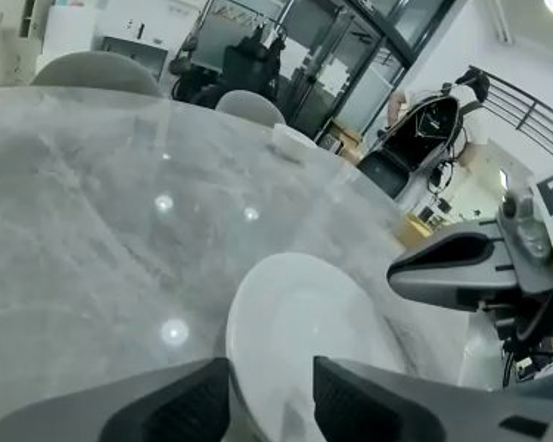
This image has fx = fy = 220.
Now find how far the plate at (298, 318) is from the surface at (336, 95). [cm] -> 440.6
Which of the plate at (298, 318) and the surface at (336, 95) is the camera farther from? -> surface at (336, 95)
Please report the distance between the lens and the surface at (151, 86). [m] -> 0.420
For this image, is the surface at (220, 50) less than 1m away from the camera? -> no
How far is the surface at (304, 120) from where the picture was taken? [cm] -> 383.4
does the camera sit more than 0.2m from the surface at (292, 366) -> no
